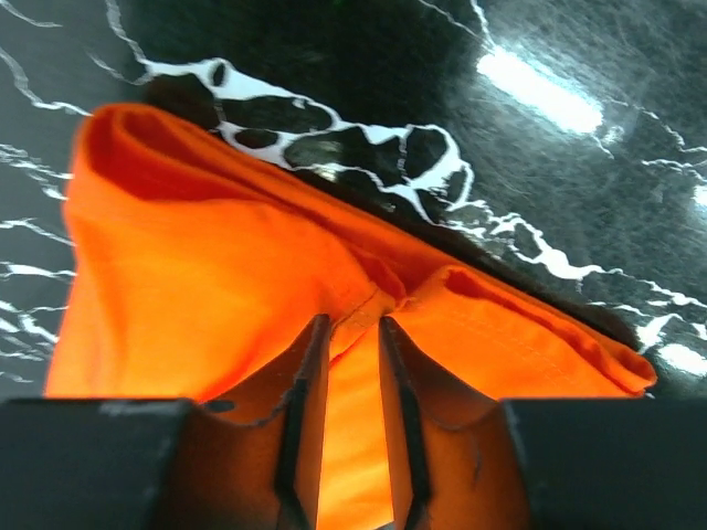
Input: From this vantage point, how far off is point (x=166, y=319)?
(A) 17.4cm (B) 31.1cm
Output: (A)
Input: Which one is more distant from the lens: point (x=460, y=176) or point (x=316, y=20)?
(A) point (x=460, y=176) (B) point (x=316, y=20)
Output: (A)
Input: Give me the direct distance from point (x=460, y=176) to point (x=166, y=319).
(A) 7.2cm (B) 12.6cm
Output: (B)
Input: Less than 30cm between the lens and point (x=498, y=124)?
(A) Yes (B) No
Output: (A)
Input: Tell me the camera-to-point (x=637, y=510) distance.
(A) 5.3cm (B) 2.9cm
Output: (B)
